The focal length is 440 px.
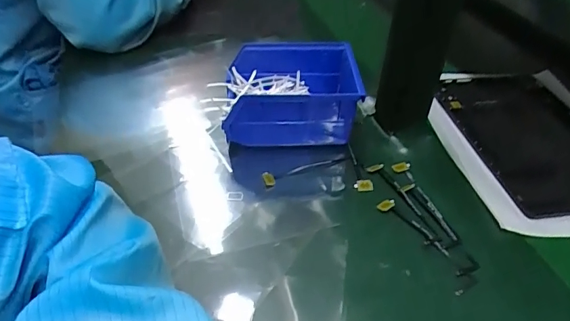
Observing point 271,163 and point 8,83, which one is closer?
point 271,163

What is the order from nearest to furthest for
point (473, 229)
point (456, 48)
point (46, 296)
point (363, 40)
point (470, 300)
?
1. point (46, 296)
2. point (470, 300)
3. point (473, 229)
4. point (456, 48)
5. point (363, 40)

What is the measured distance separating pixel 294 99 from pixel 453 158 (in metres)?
0.173

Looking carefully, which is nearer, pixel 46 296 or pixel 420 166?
pixel 46 296

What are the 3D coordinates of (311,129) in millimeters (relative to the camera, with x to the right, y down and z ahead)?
(27, -32, 444)

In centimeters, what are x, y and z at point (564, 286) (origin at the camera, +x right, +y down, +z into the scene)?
(22.2, 10.0, 34.5)

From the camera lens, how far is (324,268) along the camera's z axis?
348 mm

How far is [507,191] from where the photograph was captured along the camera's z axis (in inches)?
16.34

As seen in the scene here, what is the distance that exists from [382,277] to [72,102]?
56.9 cm

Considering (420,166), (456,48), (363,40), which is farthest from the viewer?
(363,40)

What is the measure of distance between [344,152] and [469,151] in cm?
12.7

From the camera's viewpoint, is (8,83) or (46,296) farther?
(8,83)

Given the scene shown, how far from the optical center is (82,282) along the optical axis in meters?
0.229

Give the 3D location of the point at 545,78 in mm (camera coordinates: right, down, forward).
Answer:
(339, -106, 567)

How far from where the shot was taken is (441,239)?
370 mm

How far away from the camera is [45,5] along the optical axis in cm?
62.8

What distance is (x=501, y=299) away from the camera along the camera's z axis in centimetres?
33.0

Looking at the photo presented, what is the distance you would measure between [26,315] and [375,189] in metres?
0.298

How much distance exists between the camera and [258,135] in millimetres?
444

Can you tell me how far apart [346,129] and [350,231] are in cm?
11.8

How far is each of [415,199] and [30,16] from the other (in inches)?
23.90

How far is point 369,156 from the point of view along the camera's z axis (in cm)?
43.4

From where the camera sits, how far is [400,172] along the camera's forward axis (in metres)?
0.433
